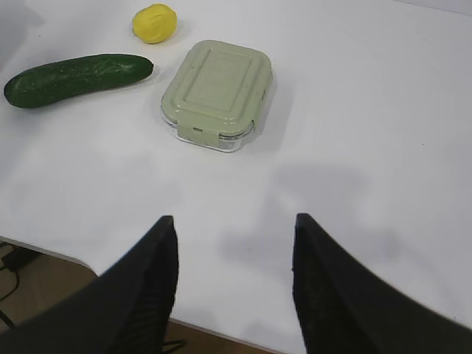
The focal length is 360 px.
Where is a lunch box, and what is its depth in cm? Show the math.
Location: (219, 91)
Endpoints: (173, 79), (262, 109)
Size in the image = sqrt((262 - 173)^2 + (109 - 79)^2) = 94 px
Real size ≈ 10.6 cm
Distance from the camera = focal length * real size / size in the image = 360 * 10.6 / 94 = 40.6 cm
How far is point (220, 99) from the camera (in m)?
0.382
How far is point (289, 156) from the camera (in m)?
0.420
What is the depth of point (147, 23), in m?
0.491
